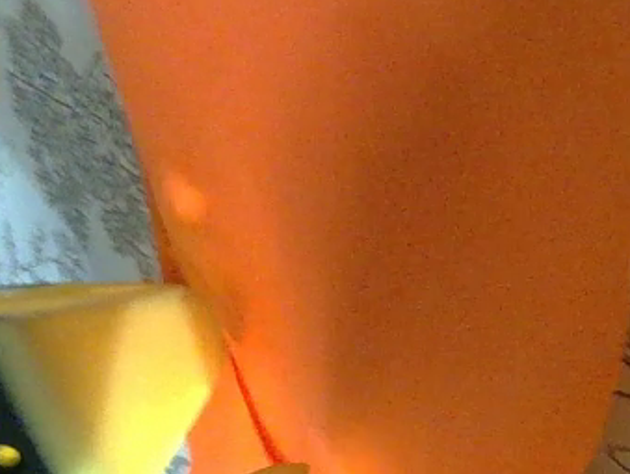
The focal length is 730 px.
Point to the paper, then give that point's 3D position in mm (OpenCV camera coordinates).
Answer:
(385, 110), at (8, -15, 84)

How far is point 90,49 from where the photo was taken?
5.89 inches

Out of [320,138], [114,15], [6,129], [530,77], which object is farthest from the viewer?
[6,129]

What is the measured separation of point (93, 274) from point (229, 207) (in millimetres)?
86

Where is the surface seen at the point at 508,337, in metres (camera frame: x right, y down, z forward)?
(0.022, 0.011, 0.080)

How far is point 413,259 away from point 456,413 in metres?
0.020

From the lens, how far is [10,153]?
0.690 ft

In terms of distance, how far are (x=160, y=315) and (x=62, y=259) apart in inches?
3.85

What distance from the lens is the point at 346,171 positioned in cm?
9.2

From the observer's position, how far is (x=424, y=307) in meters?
0.088

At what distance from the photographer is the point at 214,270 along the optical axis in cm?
12.2

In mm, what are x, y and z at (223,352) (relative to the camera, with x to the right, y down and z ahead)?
(-15, 20, 127)

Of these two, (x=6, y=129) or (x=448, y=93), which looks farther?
(x=6, y=129)

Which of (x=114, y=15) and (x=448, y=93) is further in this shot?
(x=114, y=15)

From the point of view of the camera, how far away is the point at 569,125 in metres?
0.068

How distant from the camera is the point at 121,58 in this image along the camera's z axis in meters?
0.130

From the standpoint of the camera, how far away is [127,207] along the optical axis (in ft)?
0.522

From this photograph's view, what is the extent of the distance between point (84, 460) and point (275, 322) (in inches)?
1.27
